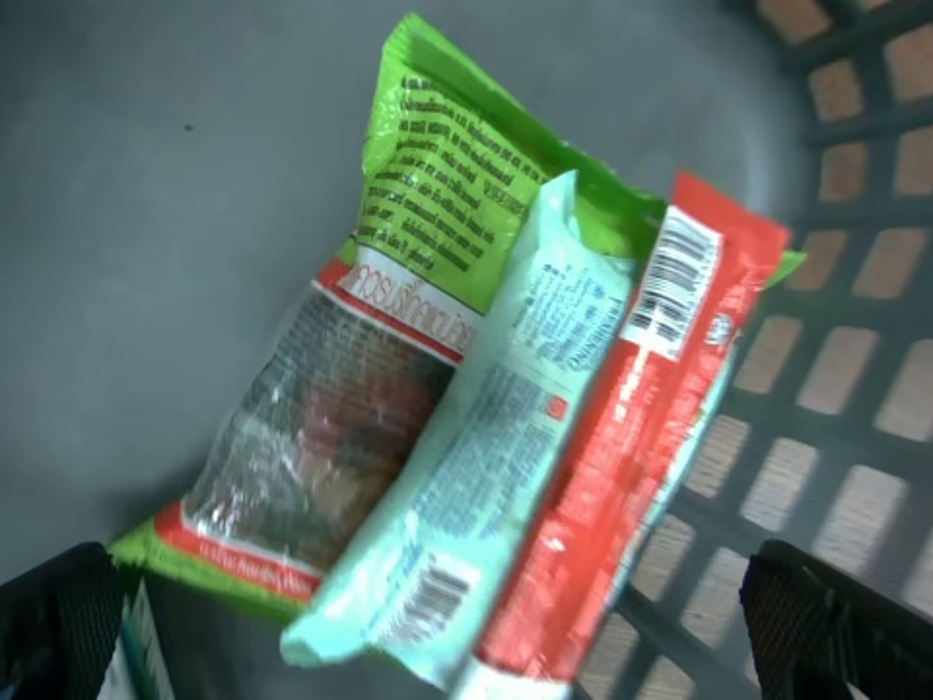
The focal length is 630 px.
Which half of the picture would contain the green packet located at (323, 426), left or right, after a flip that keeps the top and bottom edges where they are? right
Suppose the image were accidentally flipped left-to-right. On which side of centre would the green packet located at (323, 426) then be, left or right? right
